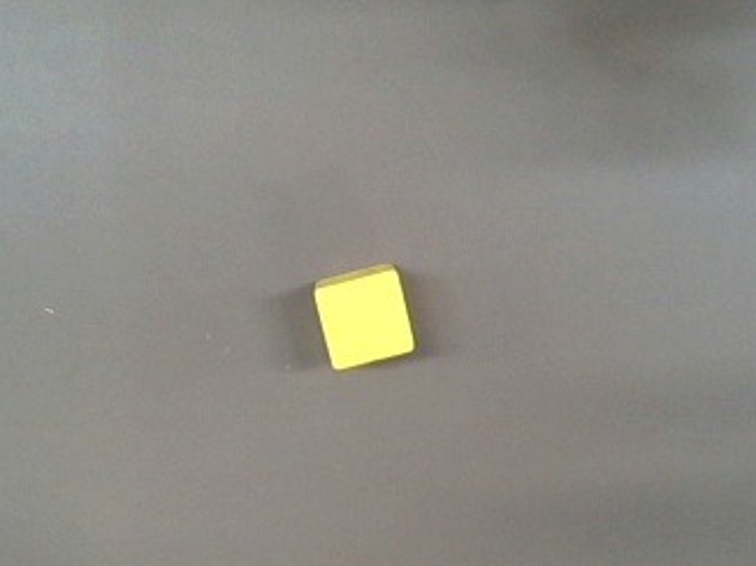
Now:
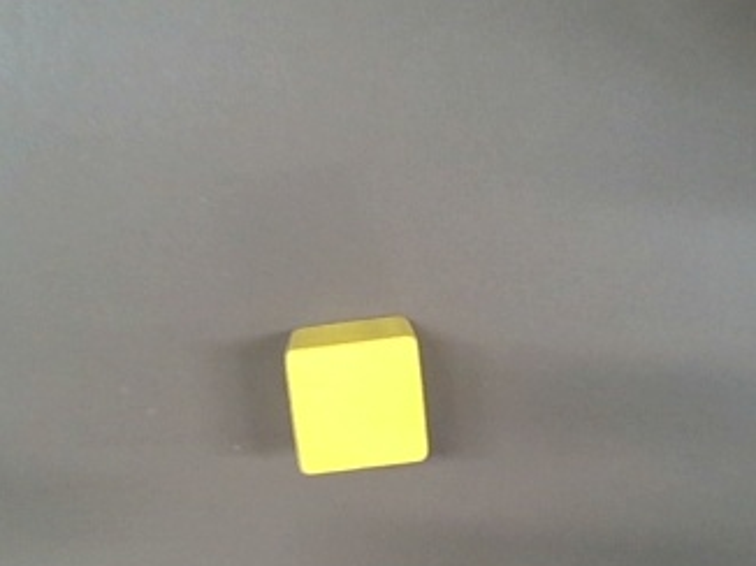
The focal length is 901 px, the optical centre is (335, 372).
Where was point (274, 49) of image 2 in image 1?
[282, 97]
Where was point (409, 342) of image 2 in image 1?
[393, 273]
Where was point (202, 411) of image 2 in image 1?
[262, 345]
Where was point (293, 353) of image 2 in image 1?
[319, 291]
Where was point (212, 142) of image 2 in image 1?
[248, 163]
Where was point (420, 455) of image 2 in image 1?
[410, 348]
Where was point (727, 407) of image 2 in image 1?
[619, 298]
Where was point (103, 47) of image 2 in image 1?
[170, 110]
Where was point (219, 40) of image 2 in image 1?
[245, 96]
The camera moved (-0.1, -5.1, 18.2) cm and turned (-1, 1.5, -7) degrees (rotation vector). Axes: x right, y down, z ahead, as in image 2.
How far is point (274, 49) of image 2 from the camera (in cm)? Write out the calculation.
Same point in image 1: (282, 97)
Lens distortion: small
With the camera's turn undone = (282, 97) rotated by (1, -1.5, 7) degrees = (293, 73)
Disparity in y = 73 - 49 = 24 px
Pixels from centre = 73 - 372 = -299 px
Depth = (focal length · move down - pixels from centre · move ahead) / disparity = (901 · (-5.1) - (-299) · 18.2) / 24 = (-4595.1 - (-5441.8)) / 24 = 846.7 / 24 = 35.3 cm
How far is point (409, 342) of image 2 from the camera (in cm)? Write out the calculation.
Same point in image 1: (393, 273)
Lens distortion: small
With the camera's turn undone = (393, 273) rotated by (1, -1.5, 7) degrees = (382, 264)
Disparity in y = 264 - 342 = -78 px
Pixels from centre = 264 - 372 = -108 px
Depth = (focal length · move down - pixels from centre · move ahead) / disparity = (901 · (-5.1) - (-108) · 18.2) / (-78) = (-4595.1 - (-1965.6)) / (-78) = -2629.5 / (-78) = 33.7 cm
